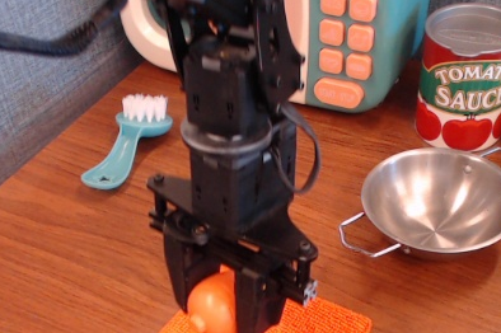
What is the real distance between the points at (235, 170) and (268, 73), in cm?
4.6
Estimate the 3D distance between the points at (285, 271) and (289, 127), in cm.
6.6
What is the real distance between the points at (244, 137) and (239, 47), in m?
0.037
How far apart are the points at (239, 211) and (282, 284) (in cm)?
4.0
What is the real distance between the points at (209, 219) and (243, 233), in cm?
1.9
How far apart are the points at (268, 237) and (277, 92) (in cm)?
6.6
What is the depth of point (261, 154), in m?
0.346
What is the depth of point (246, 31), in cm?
33.9
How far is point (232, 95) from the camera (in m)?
0.317
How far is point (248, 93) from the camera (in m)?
0.319
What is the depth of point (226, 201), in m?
0.347
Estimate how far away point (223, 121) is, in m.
0.326
